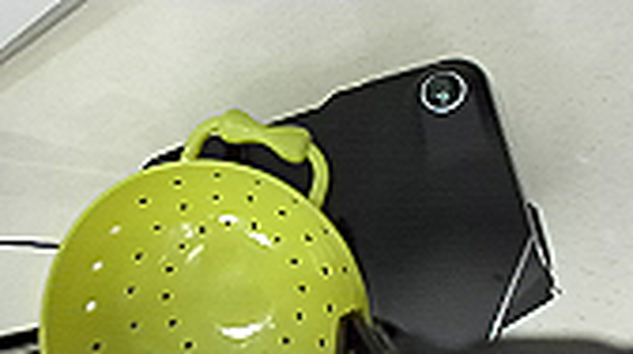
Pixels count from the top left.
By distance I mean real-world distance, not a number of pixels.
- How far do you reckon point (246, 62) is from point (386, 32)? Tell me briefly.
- I'd say 392 mm.
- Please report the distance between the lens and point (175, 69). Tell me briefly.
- About 954 mm from the camera.
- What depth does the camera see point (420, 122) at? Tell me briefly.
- Depth: 443 mm.
